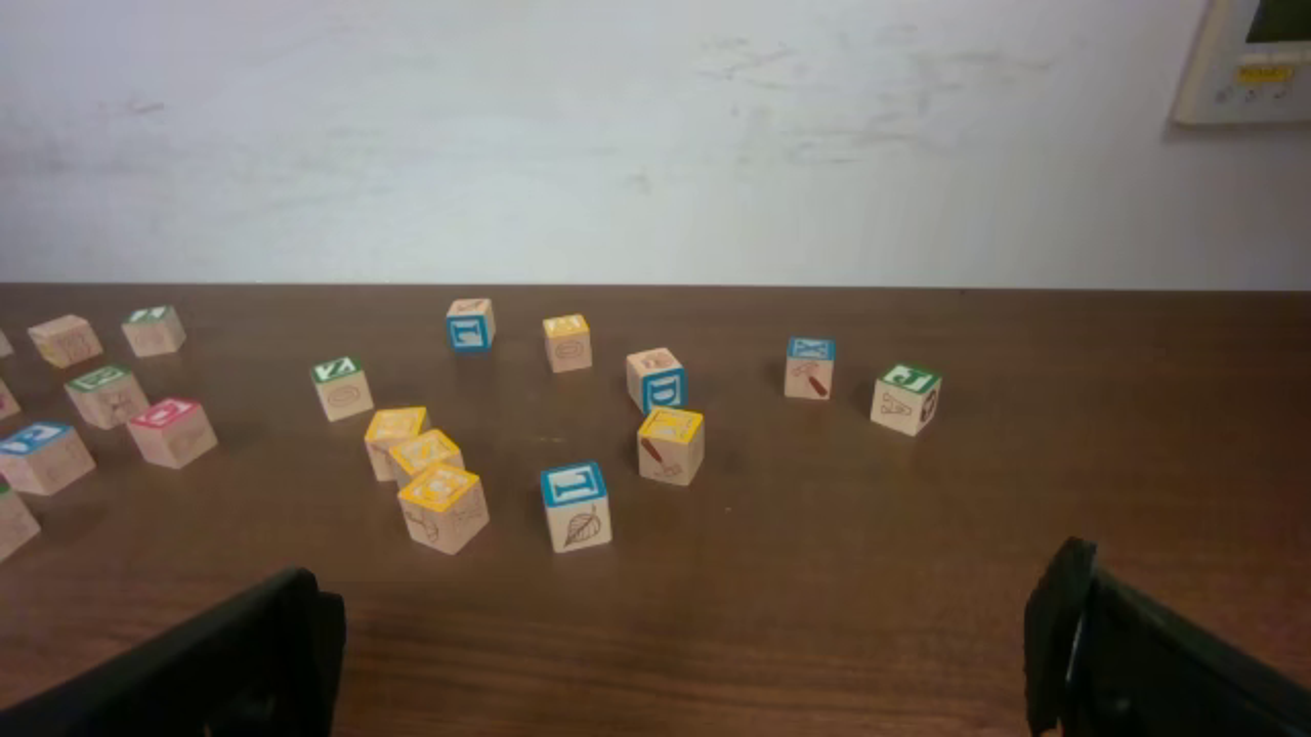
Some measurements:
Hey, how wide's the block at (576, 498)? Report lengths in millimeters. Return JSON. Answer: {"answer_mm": 31}
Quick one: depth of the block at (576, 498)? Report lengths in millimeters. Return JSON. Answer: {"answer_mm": 326}
